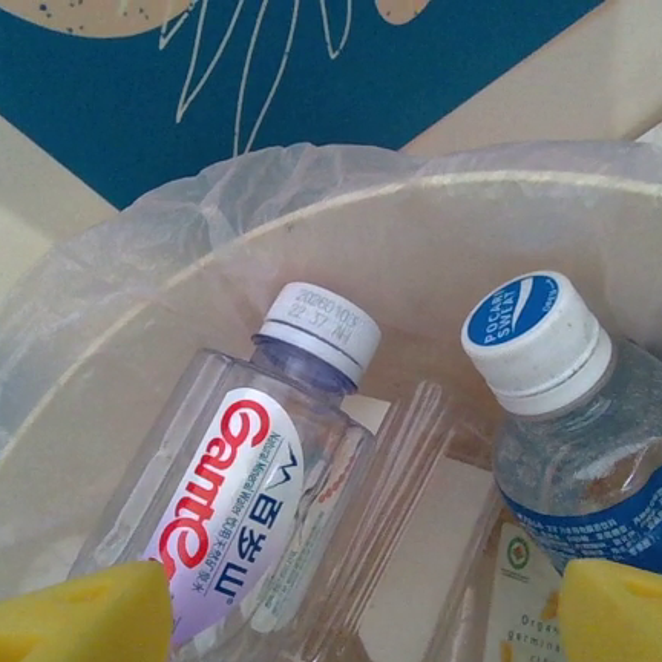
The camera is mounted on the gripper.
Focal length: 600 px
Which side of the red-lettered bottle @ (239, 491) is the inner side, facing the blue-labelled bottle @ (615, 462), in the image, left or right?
right
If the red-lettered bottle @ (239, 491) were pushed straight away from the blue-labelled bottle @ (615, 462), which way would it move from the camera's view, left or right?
left
